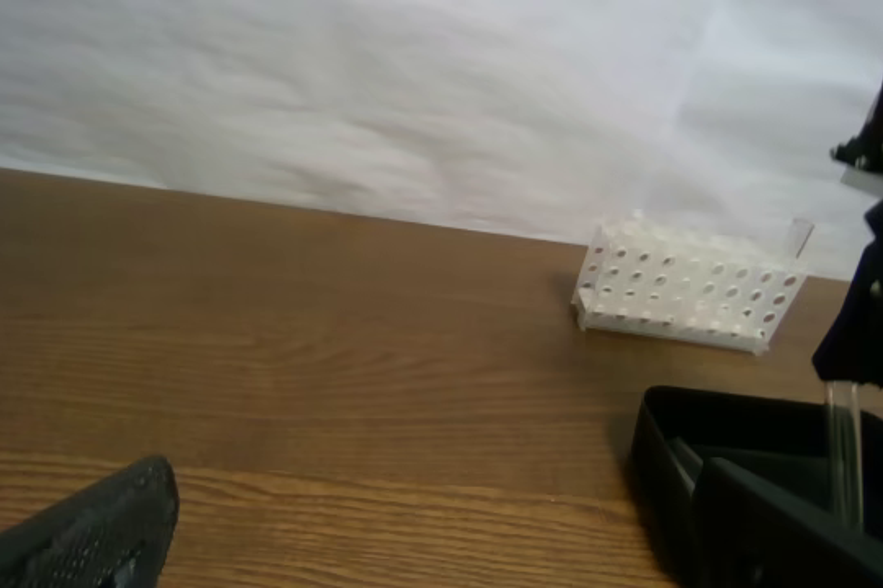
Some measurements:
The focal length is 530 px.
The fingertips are 173 millimetres off the work surface.
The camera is 253 millimetres above the work surface.
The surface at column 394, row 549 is 0 millimetres above the work surface.
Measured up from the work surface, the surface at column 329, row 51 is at 173 millimetres.
